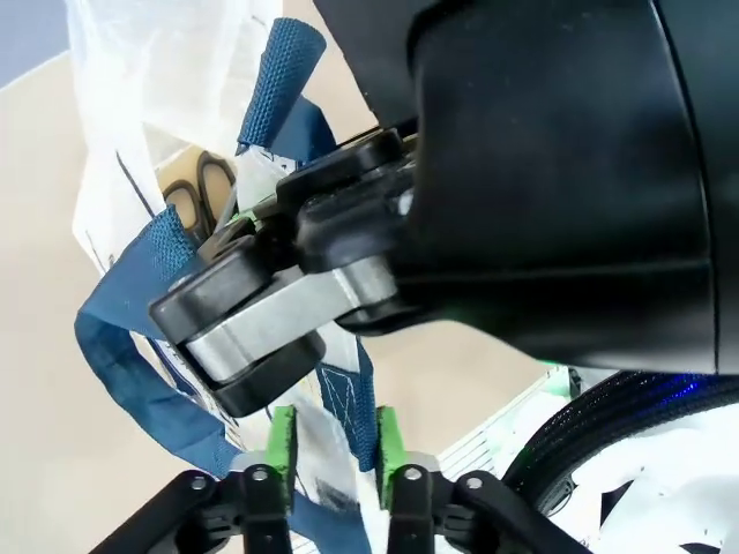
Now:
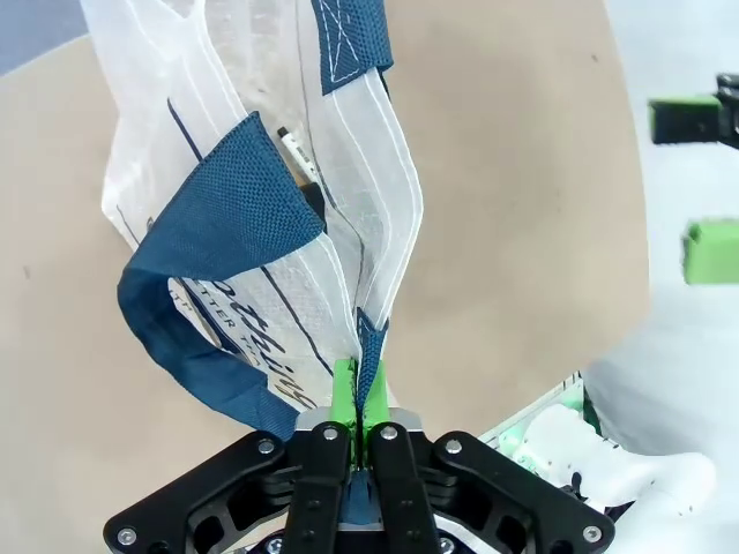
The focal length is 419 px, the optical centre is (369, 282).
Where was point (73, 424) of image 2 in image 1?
[80, 430]
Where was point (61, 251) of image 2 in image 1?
[39, 265]
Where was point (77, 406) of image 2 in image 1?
[81, 413]
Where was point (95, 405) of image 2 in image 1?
[98, 409]
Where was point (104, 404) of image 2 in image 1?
[106, 407]
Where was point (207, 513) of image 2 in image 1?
on the gripper
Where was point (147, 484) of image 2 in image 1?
[160, 476]
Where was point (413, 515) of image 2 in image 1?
on the gripper
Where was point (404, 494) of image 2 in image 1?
on the gripper
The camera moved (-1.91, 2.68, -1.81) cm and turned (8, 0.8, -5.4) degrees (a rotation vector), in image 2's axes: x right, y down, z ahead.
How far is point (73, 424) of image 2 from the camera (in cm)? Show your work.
In image 1: (80, 430)
Lens distortion: too large to triangulate
Depth by eye ≈ 33.7 cm
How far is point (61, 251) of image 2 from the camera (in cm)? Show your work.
In image 1: (39, 265)
Lens distortion: too large to triangulate
Depth by eye ≈ 30.9 cm
